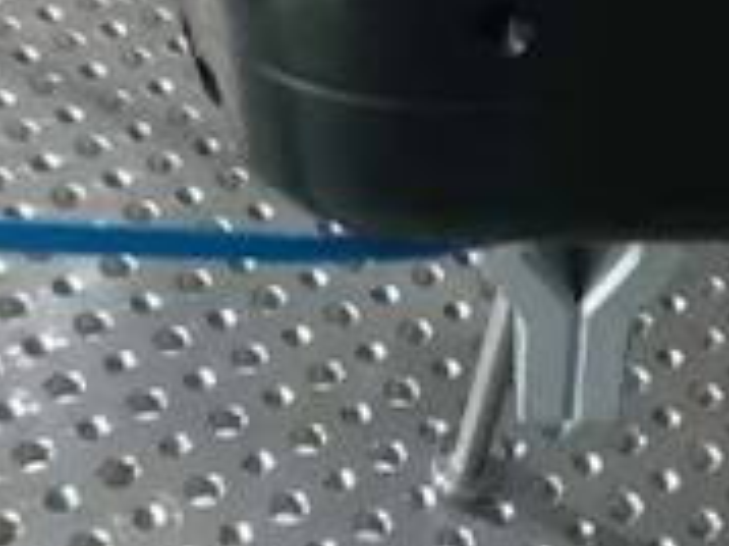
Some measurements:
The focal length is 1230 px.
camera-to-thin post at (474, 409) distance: 273 mm
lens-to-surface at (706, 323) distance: 336 mm
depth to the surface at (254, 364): 319 mm
